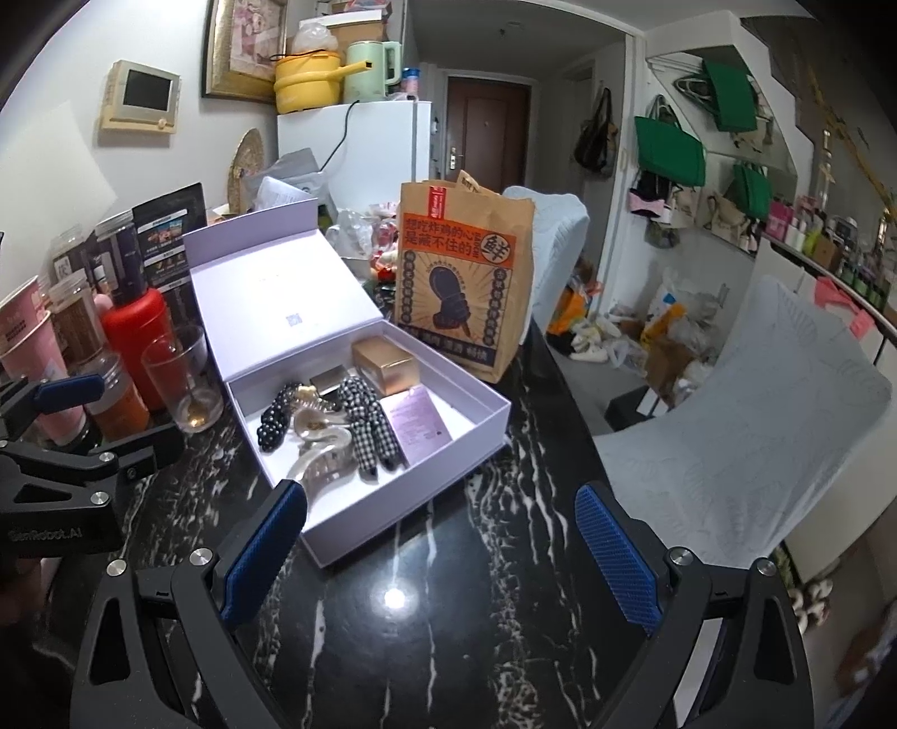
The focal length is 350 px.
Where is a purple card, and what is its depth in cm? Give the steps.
Pixel: (415, 421)
Edges: (395, 433), (438, 413)
Size in pixels = √((438 − 395)² + (433 − 413)²) = 47 px
True size ≈ 4.7 cm
Distance from the camera = focal length × true size / size in pixels = 350 × 4.7 / 47 = 35.0 cm
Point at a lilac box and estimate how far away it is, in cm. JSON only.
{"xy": [285, 309], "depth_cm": 40.3}
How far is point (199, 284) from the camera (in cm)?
38.0
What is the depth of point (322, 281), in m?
0.445
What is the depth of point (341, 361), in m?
0.433
